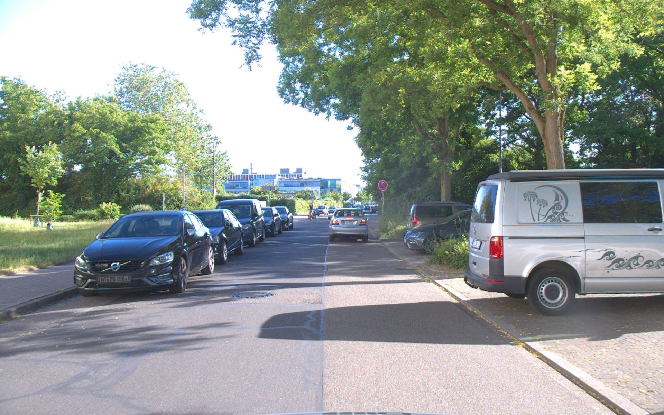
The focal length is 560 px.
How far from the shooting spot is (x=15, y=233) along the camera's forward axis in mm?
23591

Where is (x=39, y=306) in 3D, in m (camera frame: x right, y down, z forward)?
(-4.85, 1.59, 9.10)

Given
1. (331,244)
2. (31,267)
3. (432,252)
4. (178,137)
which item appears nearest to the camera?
(31,267)

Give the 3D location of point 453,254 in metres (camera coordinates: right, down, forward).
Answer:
(2.86, 1.19, 13.83)

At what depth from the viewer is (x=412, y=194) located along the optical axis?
128 ft

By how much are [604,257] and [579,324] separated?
119 cm

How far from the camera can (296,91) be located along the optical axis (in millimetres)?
30563

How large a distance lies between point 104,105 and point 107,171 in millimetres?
6245

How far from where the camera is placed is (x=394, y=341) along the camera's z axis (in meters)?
6.49

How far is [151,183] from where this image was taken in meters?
53.8

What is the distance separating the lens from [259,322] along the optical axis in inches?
290

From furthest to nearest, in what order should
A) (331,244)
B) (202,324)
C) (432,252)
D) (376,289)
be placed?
1. (331,244)
2. (432,252)
3. (376,289)
4. (202,324)

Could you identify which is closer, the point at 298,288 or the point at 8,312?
the point at 8,312

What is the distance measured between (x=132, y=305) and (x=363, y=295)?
3.82 metres

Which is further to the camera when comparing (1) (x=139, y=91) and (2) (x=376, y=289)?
(1) (x=139, y=91)

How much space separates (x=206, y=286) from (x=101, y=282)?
2.06 metres

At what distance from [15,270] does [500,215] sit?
10295 mm

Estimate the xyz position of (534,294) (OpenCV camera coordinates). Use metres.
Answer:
(2.82, 1.24, 8.02)

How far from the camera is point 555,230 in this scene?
8020mm

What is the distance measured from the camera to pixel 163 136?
52.1 meters

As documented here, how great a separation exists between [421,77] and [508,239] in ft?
37.8

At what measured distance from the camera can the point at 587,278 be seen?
7.98m

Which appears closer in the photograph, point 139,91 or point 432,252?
point 432,252
